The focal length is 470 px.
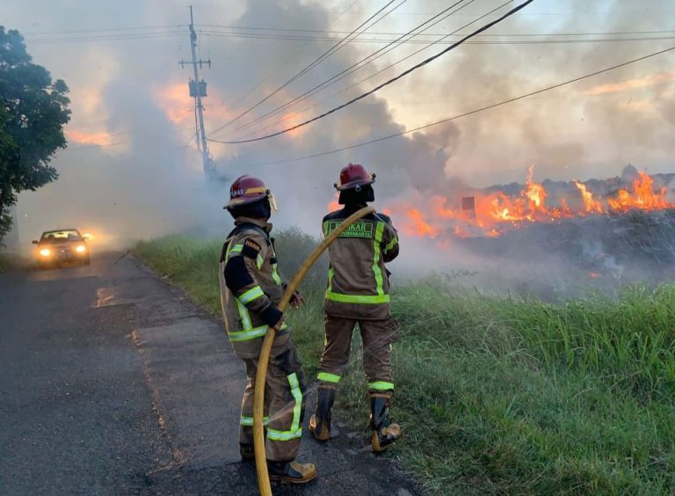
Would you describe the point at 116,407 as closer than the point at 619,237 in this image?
Yes

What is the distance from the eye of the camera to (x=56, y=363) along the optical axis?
5.51 meters

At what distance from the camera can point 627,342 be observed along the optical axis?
4.10 m

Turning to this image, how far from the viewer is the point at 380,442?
3.09 meters

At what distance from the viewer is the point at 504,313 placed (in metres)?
4.96

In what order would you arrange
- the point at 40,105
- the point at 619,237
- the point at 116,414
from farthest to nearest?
the point at 619,237 > the point at 40,105 > the point at 116,414

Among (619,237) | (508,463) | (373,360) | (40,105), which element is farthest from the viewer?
(619,237)

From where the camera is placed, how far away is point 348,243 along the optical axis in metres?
3.40

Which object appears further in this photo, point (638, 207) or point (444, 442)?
point (638, 207)

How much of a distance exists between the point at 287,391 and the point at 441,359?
1837 mm

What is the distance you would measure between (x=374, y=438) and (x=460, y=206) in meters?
27.1

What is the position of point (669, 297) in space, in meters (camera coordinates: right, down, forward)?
(3.30, 0.49, 4.71)

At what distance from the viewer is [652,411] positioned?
131 inches

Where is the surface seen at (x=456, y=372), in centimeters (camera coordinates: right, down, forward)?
(100, 104, 396)

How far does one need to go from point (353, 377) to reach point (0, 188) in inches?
688

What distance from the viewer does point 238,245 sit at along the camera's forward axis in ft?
9.21

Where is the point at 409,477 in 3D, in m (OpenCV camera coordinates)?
(0.42, 1.36, 2.80)

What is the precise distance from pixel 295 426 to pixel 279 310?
27.9 inches

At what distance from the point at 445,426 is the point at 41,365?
474 centimetres

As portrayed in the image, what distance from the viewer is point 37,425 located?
150 inches

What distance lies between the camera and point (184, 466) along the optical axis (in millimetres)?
3066

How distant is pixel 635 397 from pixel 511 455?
1591 millimetres
